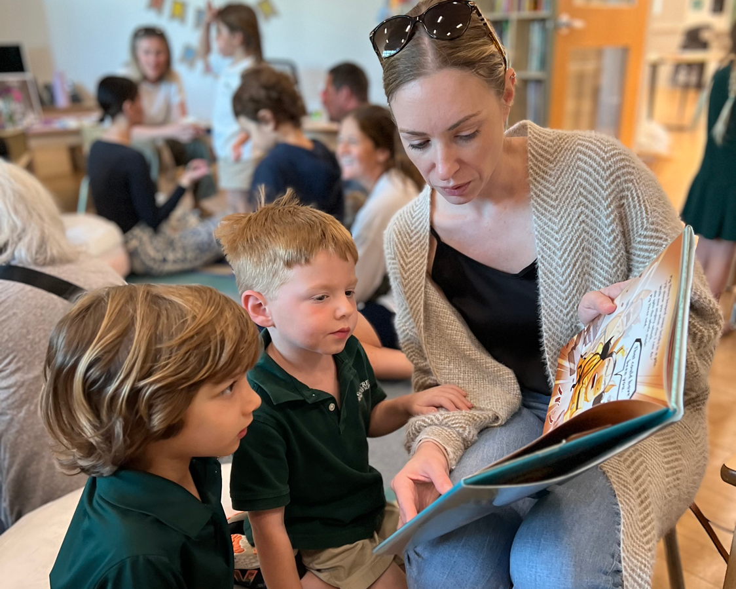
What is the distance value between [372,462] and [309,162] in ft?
4.53

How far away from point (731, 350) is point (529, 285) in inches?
74.6

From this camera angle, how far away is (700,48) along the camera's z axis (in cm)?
668

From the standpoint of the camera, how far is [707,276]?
8.71ft

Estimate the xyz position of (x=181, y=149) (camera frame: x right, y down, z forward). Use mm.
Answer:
(-1413, -1094, 4844)

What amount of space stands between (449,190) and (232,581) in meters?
0.68

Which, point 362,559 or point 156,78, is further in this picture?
point 156,78

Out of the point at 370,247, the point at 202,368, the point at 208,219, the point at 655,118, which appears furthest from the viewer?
the point at 655,118

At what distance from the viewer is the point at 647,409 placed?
2.00 ft

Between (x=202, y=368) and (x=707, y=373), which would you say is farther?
(x=707, y=373)

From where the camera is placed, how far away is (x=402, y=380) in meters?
2.26

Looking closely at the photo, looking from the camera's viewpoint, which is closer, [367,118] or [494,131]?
[494,131]

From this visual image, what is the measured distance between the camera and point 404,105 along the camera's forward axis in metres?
1.00

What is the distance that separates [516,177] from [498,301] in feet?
0.73

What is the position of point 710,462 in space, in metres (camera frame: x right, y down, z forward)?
(0.99, 0.49, 1.85)

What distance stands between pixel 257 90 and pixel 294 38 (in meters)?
2.85

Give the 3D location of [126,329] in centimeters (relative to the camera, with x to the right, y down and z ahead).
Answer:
(-29, 4, 78)

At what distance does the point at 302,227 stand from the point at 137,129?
383 cm

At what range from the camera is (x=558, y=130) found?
1.15 meters

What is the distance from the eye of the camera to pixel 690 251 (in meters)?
0.72

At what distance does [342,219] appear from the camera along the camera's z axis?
3.02 m

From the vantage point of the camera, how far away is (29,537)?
46.0 inches

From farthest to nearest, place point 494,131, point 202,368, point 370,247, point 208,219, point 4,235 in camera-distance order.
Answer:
point 208,219 → point 370,247 → point 4,235 → point 494,131 → point 202,368
